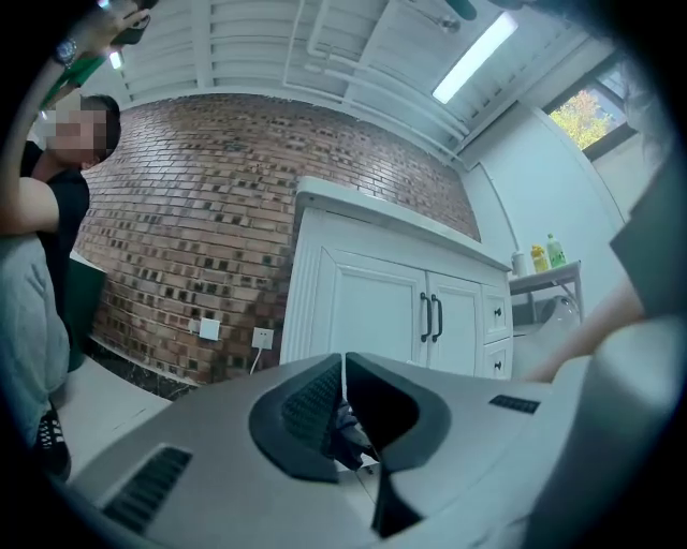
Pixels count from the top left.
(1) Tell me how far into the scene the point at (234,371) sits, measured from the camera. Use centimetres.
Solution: 59.6 centimetres.
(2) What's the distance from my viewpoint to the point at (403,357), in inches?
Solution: 13.5 inches.
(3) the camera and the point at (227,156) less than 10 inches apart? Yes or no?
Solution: No.
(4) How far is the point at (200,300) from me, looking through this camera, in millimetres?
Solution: 621 millimetres.
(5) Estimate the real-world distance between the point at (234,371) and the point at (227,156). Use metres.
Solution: 1.297 metres.
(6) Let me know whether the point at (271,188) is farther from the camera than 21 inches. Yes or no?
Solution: Yes.
